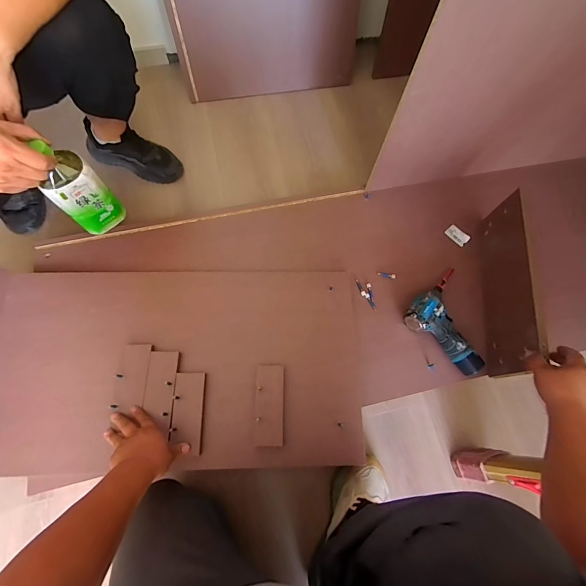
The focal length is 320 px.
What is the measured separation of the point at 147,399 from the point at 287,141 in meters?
0.917

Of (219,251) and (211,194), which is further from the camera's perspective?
(211,194)

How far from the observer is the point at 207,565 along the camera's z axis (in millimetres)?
530

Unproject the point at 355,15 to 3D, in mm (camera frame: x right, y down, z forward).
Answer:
(213, -952, 1090)

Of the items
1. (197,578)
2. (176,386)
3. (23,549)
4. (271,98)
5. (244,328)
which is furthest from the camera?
(271,98)

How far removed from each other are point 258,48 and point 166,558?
140.7 cm

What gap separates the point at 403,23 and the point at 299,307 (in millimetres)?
1077

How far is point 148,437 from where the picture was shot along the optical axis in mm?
576

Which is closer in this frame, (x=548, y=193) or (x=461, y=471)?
(x=461, y=471)

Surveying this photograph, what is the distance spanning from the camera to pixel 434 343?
77.8cm

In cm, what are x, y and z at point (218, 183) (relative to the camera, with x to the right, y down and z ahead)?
(-23.9, -35.3, 102.2)

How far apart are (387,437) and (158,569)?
537 millimetres

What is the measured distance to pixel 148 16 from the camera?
1116 millimetres

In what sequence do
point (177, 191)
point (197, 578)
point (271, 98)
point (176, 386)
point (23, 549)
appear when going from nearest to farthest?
point (23, 549), point (197, 578), point (176, 386), point (177, 191), point (271, 98)

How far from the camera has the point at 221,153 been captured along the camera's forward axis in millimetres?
1069

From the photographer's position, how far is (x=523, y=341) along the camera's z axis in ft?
2.256

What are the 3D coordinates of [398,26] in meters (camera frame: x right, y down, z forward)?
(0.370, -0.934, 1.113)

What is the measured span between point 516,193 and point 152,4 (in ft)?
4.293

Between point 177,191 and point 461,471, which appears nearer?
point 461,471

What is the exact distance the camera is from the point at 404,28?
110.1 centimetres

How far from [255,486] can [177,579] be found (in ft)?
0.754

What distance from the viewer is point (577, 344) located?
1.181 meters

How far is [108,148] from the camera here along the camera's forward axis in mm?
946
